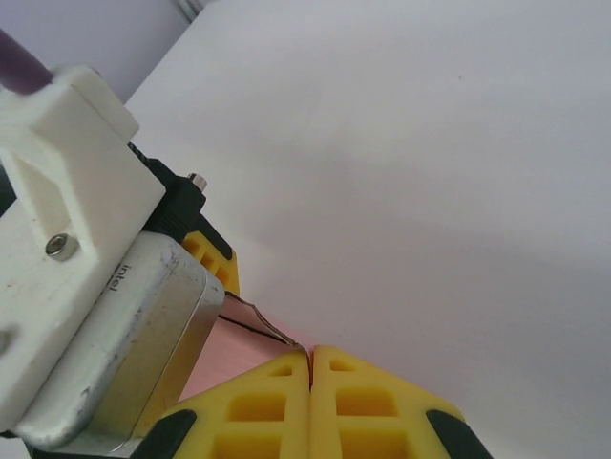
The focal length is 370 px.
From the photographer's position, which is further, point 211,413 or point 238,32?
point 238,32

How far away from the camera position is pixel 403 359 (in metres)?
0.210

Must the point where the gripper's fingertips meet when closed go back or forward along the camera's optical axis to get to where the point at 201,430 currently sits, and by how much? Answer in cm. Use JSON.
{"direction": "back", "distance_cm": 3.5}

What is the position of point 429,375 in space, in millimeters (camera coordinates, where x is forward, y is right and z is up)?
(199, 65, -78)

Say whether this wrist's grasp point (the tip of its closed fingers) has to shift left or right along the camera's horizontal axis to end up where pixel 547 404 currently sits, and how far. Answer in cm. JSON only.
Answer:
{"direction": "right", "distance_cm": 10.9}

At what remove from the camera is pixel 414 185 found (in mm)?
267

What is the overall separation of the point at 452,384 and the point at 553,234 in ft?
0.329

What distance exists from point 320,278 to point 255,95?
266mm

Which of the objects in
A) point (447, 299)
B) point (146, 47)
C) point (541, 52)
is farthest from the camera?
point (146, 47)

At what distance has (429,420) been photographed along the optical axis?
6.0 cm

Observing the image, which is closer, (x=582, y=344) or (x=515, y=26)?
(x=582, y=344)

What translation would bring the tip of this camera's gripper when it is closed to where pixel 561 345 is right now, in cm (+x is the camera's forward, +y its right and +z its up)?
(8.5, 12.2, -2.1)

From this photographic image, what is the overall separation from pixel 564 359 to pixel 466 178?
0.123 metres

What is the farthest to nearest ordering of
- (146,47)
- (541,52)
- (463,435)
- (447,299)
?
(146,47) → (541,52) → (447,299) → (463,435)

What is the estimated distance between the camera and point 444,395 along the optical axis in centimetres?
19.1

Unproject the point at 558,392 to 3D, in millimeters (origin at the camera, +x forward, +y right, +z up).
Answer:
(171, 116, -75)

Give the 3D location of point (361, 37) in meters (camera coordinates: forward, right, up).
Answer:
(0.397, 0.057, 0.205)

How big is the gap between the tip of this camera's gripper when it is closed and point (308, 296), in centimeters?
16.7

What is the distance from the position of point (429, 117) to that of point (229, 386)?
0.275m

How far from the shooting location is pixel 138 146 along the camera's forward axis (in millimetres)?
510

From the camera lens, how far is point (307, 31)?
45.8 centimetres

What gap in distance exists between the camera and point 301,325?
0.251 metres

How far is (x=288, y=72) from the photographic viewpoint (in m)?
0.428

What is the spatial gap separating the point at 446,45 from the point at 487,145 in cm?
12.8

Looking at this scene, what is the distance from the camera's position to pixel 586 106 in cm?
23.7

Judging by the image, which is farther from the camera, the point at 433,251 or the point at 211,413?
the point at 433,251

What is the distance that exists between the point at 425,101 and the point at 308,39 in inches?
8.29
